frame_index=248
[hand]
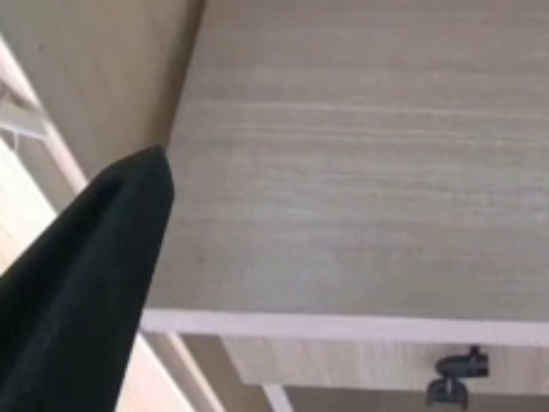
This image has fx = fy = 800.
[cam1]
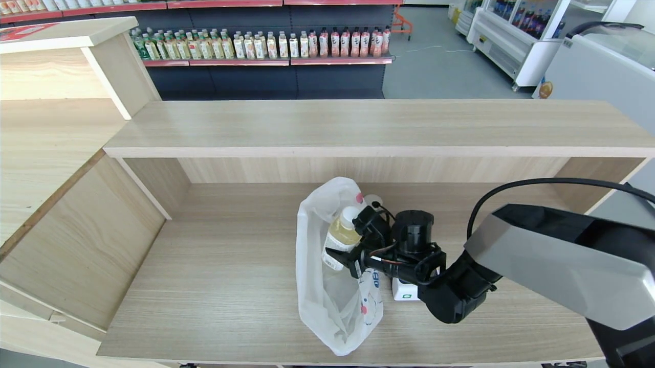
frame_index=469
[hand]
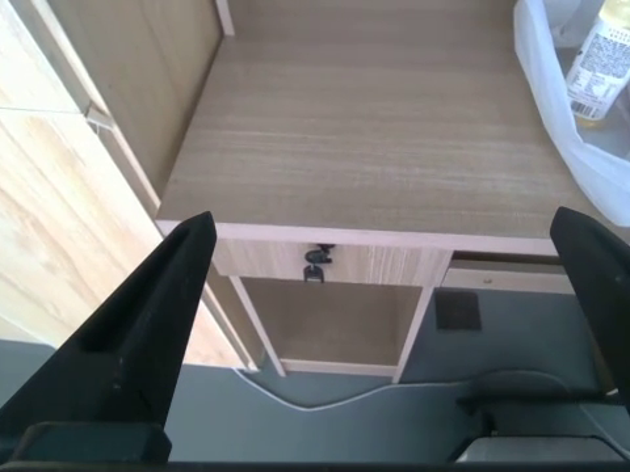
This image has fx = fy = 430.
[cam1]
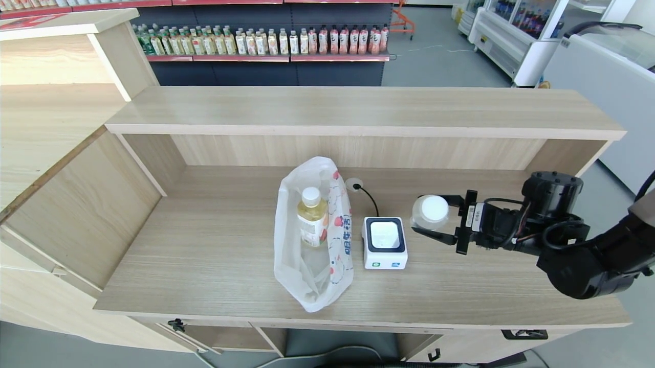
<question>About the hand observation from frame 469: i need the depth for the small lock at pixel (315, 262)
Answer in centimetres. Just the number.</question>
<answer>50.1</answer>
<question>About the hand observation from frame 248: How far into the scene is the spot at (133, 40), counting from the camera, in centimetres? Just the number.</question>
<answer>46.7</answer>
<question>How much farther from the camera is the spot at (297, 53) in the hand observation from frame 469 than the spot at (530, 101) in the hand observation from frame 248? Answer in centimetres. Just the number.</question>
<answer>15.8</answer>
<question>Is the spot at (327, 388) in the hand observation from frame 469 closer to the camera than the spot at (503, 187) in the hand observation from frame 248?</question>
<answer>No.</answer>
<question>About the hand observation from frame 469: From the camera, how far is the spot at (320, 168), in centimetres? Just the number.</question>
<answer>49.8</answer>
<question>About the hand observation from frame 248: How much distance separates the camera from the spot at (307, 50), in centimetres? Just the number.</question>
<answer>50.8</answer>
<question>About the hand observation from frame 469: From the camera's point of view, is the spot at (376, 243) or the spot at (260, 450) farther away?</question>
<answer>spot at (260, 450)</answer>
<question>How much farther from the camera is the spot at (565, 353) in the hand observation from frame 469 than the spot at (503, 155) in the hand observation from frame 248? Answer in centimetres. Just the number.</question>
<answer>64.5</answer>
